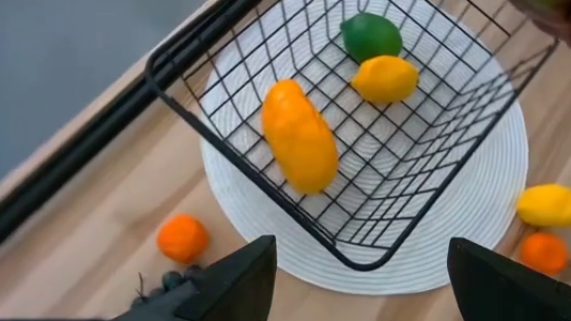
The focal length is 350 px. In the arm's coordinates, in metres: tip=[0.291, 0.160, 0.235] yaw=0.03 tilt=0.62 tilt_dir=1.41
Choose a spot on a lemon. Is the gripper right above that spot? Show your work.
Lemon: pixel (384, 77)
Where the gripper would land: (317, 274)
Gap right in the picture ≈ 0.061 m
Gap up in the picture ≈ 0.192 m
Picture right, in the arm's axes = (cos(yaw), sin(yaw)) = (cos(0.03), sin(0.03)) = (1.000, 0.030)
Picture up, in the arm's axes = (-sin(yaw), cos(yaw)) = (-0.030, 1.000)
Move = gap right × picture right + gap up × picture up = 0.061 × (1.000, 0.030) + 0.192 × (-0.030, 1.000) = (0.055, 0.194) m
Target = tip + move = (0.291, 0.160) + (0.055, 0.194) = (0.346, 0.354) m
Length of the move = √(0.055² + 0.194²) = 0.202 m
Lined up (within 0.02 m)? 0.202 ≥ 0.02, so no
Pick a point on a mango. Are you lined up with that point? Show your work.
Mango: pixel (301, 134)
Where the gripper would land: (317, 274)
Gap right in the picture ≈ -0.021 m
Gap up in the picture ≈ 0.124 m
Picture right, in the arm's axes = (cos(yaw), sin(yaw)) = (cos(0.03), sin(0.03)) = (1.000, 0.030)
Picture up, in the arm's axes = (-sin(yaw), cos(yaw)) = (-0.030, 1.000)
Move = gap right × picture right + gap up × picture up = -0.021 × (1.000, 0.030) + 0.124 × (-0.030, 1.000) = (-0.025, 0.123) m
Target = tip + move = (0.291, 0.160) + (-0.025, 0.123) = (0.266, 0.283) m
Length of the move = √((-0.025)² + 0.123²) = 0.126 m
Lined up (within 0.02 m)? 0.126 ≥ 0.02, so no
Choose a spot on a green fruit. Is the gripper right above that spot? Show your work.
Green fruit: pixel (370, 36)
Where the gripper would land: (317, 274)
Gap right in the picture ≈ 0.049 m
Gap up in the picture ≈ 0.245 m
Picture right, in the arm's axes = (cos(yaw), sin(yaw)) = (cos(0.03), sin(0.03)) = (1.000, 0.030)
Picture up, in the arm's axes = (-sin(yaw), cos(yaw)) = (-0.030, 1.000)
Move = gap right × picture right + gap up × picture up = 0.049 × (1.000, 0.030) + 0.245 × (-0.030, 1.000) = (0.042, 0.246) m
Target = tip + move = (0.291, 0.160) + (0.042, 0.246) = (0.333, 0.406) m
Length of the move = √(0.042² + 0.246²) = 0.250 m
Lined up (within 0.02 m)? 0.250 ≥ 0.02, so no
